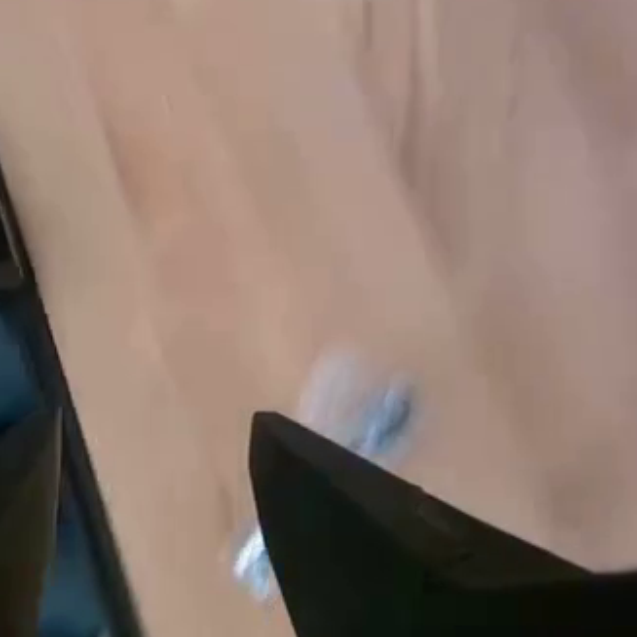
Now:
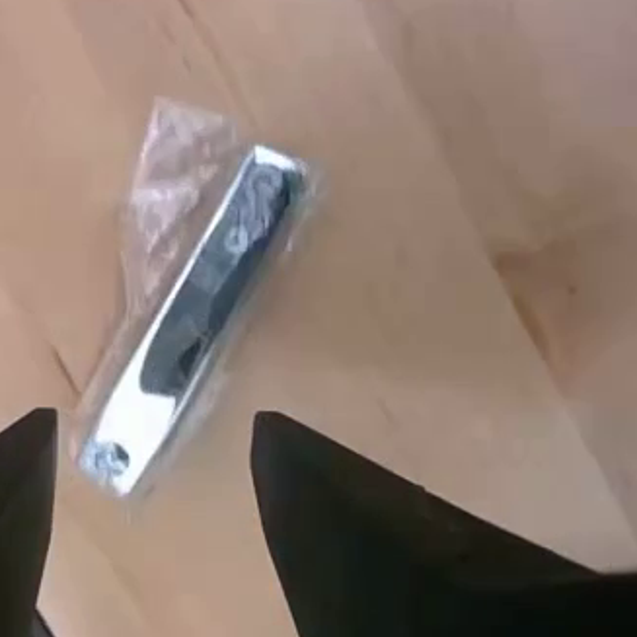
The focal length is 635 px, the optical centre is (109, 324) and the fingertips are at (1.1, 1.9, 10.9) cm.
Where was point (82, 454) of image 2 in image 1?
[235, 563]
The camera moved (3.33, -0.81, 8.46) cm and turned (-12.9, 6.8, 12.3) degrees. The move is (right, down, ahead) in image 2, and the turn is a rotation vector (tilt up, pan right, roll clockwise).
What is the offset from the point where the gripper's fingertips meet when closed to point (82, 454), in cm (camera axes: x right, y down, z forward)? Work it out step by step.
Same point in image 1: (235, 563)
Lens distortion: small
Without the rotation = (235, 563) rotated by (12.9, -6.8, -12.3) degrees = (184, 386)
Parallax in x = 184 - 82 = 102 px
Pixels from centre = 184 - 109 = 75 px
Depth = (focal length * move right - pixels from centre * move ahead) / parallax = (635 * 3.33 - 75 * 8.46) / 102 = (2114.55 - 634.5) / 102 = 1480.05 / 102 = 14.5 cm
Right of the camera = (x - centre x) * depth / focal length = (82 - 109) * 14.5 / 635 = -0.6 cm
Down from the camera = (y - centre y) * depth / focal length = (454 - 324) * 14.5 / 635 = 3.0 cm
From the fingertips = (right, down, depth) - fingertips = (-0.6, 3.0, 14.5) - (1.1, 1.9, 10.9) = (-1.7, 1.1, 3.6) cm
Is that point where the fingertips would close? no
